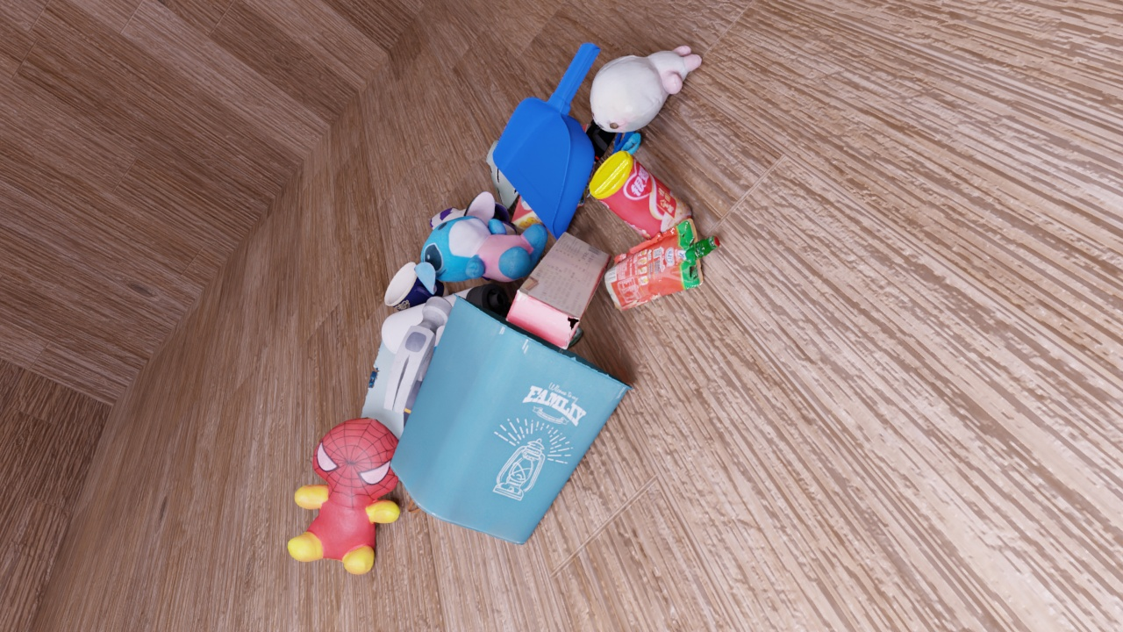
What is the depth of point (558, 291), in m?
0.939
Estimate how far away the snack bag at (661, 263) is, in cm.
96.9
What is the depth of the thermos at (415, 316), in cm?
120.1
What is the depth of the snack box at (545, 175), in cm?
129.3
